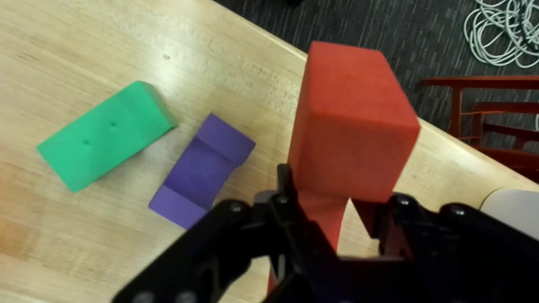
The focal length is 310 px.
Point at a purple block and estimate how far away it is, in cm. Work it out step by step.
Pixel: (220, 147)
Endpoints: (170, 220), (233, 128)
Size in the image = sqrt((233 - 170)^2 + (220 - 128)^2) = 112 px
Real size: about 7.4 cm
Distance = focal length * real size / size in the image = 310 * 7.4 / 112 = 20.5 cm
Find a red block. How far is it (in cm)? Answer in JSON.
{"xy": [356, 125], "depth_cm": 10.5}
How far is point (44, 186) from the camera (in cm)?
22.6
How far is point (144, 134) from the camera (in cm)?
19.6
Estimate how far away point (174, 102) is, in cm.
23.2
